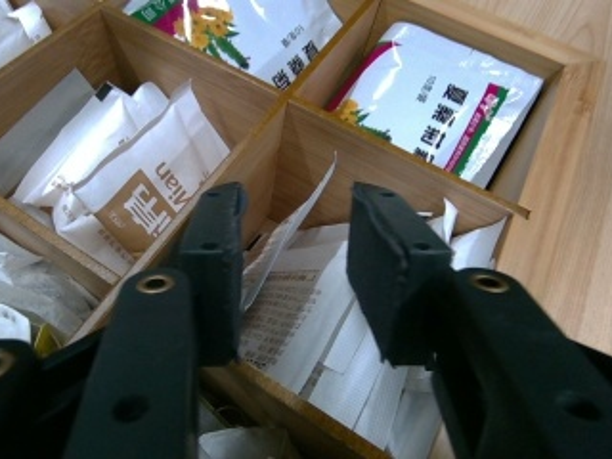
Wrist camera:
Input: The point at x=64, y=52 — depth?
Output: From the look of it, the point at x=64, y=52 is 121 mm from the camera.
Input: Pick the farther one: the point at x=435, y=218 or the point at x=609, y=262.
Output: In terms of distance to the camera, between the point at x=435, y=218 and the point at x=609, y=262 the larger belongs to the point at x=609, y=262.
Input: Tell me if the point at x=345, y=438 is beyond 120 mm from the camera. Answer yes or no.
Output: no
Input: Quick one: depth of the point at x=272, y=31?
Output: The range from the camera to the point at x=272, y=31 is 150 mm.
